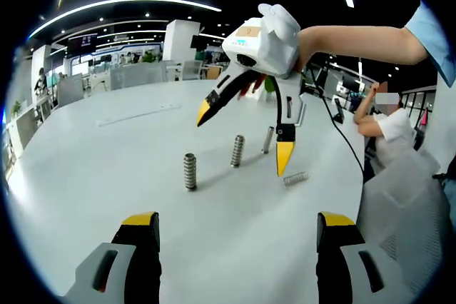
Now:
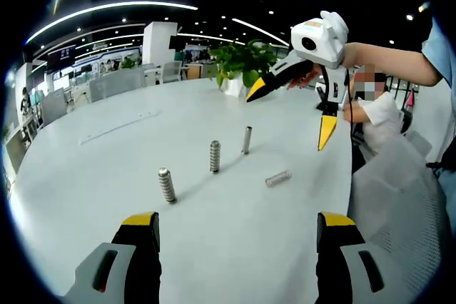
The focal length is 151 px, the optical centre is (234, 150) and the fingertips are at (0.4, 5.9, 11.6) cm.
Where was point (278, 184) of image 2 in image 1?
[295, 183]
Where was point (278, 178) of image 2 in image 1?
[296, 177]
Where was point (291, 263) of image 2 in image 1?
[293, 263]
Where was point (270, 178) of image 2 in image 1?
[288, 177]
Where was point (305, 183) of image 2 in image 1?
[320, 186]
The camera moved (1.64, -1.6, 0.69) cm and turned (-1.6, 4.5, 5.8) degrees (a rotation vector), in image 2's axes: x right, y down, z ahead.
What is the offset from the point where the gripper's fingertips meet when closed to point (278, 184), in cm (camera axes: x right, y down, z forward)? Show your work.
In image 1: (295, 183)
Lens distortion: too large to triangulate
Depth by eye ~ 24.2 cm
Right of the camera ~ 7.4 cm
Down from the camera ~ 5.7 cm
From the fingertips = (right, down, depth) - fingertips = (7.4, 5.7, 24.2) - (0.4, 5.9, 11.6) = (7.0, -0.2, 12.6) cm
Between the fingers? no
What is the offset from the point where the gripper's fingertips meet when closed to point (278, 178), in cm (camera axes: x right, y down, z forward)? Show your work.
In image 1: (296, 177)
Lens distortion: too large to triangulate
Depth by eye ~ 24.1 cm
Right of the camera ~ 7.4 cm
Down from the camera ~ 4.7 cm
From the fingertips = (right, down, depth) - fingertips = (7.4, 4.7, 24.1) - (0.4, 5.9, 11.6) = (7.0, -1.2, 12.5) cm
Between the fingers? no
